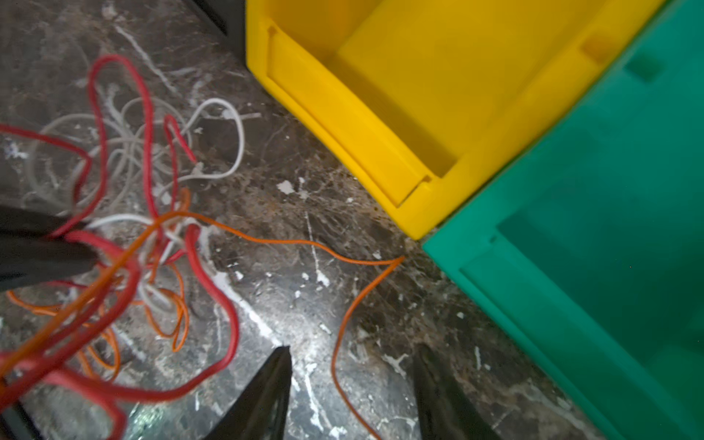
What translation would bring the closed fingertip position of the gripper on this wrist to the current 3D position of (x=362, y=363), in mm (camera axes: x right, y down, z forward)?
(6, 23, 39)

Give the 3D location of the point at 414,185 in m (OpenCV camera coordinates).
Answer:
(0.025, -0.012, 0.098)

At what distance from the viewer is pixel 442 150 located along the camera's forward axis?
0.448ft

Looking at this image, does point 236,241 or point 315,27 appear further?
point 236,241

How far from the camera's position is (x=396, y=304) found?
134mm

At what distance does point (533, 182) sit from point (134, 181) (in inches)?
8.85

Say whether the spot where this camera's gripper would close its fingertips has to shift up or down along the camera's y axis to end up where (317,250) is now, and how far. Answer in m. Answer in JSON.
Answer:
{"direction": "up", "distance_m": 0.033}

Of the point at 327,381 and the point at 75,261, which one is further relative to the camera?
the point at 327,381

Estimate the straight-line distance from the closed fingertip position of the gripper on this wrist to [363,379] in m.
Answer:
0.049

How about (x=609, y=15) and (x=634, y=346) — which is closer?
(x=609, y=15)

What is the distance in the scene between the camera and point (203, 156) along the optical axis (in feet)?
0.535

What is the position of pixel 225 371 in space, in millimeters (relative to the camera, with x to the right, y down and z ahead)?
(-74, 84, 145)

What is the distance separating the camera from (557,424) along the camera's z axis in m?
0.117

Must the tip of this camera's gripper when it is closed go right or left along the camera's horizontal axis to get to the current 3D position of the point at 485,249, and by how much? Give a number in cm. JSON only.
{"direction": "right", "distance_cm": 4.6}

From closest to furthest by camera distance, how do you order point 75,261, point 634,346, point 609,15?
point 609,15, point 75,261, point 634,346

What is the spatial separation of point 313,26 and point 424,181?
3.83 inches

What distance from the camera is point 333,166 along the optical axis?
148 mm

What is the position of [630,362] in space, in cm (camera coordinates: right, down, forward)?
(8.9, 4.2, 7.8)

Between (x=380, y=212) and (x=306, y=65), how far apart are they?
77 mm

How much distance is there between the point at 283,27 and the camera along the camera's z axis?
115mm

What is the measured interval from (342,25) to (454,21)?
0.213 ft

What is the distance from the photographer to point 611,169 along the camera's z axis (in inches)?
4.79

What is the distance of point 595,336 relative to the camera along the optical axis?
0.262ft

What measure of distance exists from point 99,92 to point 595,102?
11.06 inches

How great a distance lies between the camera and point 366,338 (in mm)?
135

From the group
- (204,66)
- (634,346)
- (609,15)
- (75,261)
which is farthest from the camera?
(204,66)

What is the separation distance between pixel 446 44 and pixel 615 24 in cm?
9.8
